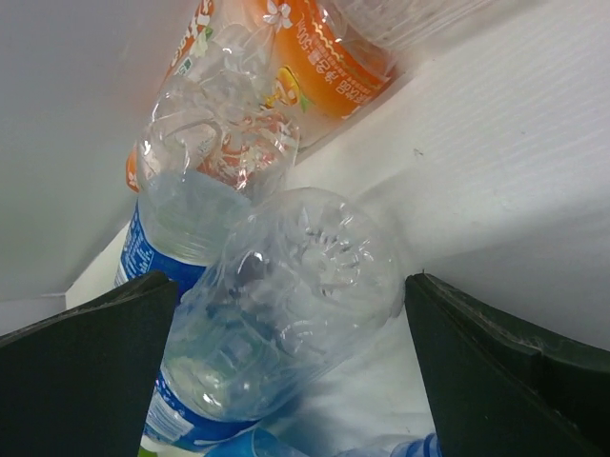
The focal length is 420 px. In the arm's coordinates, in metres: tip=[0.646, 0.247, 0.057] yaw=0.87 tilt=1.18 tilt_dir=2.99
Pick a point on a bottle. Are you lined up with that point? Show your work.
Bottle: pixel (291, 304)
Spot straight below the gripper: (301, 277)
Gap right in the picture ~ -0.004 m
Gap up in the picture ~ -0.010 m
Picture right, in the arm's axes = (cos(yaw), sin(yaw)) = (cos(0.87), sin(0.87)) = (0.645, 0.764)
Picture up, in the arm's axes = (-sin(yaw), cos(yaw)) = (-0.764, 0.645)
Move = gap right * picture right + gap up * picture up = -0.004 * (0.645, 0.764) + (-0.010) * (-0.764, 0.645) = (0.005, -0.010) m
Goal = tip + move = (0.646, 0.247) + (0.005, -0.010) = (0.651, 0.237) m
Length of the move = sqrt(0.005**2 + (-0.010)**2) = 0.011 m
Lined up (within 0.02 m)? 0.011 < 0.02, so yes
